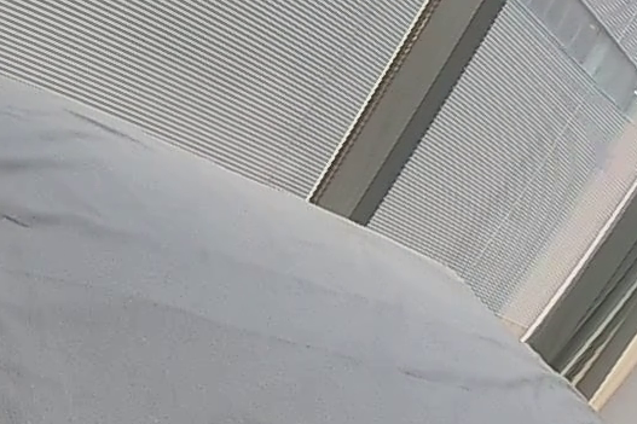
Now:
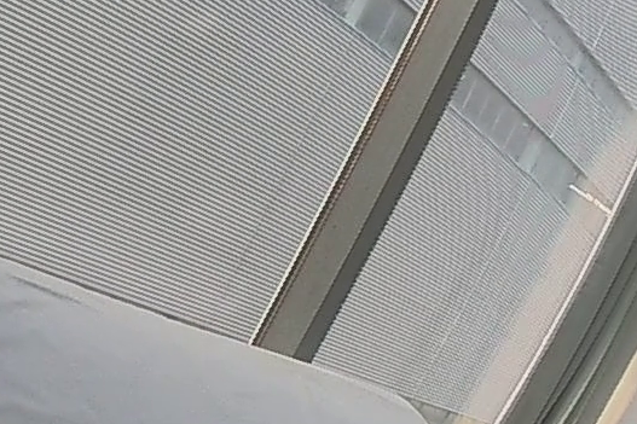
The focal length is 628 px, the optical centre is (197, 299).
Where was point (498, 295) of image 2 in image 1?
[559, 178]
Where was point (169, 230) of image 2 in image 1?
[230, 79]
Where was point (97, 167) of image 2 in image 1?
[158, 9]
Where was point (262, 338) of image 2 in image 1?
[318, 198]
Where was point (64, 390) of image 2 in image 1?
[125, 212]
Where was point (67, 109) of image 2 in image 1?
out of view
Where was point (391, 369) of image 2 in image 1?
[445, 242]
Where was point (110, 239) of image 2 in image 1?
[169, 85]
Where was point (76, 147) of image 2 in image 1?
out of view
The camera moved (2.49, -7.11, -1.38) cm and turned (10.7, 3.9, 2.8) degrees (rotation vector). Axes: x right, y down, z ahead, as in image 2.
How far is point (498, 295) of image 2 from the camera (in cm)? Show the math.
Match in image 1: (559, 178)
Lens distortion: too large to triangulate
Estimated depth ≈ 186.1 cm
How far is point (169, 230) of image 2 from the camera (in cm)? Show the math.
Match in image 1: (230, 79)
Lens distortion: too large to triangulate
Estimated depth ≈ 142.7 cm
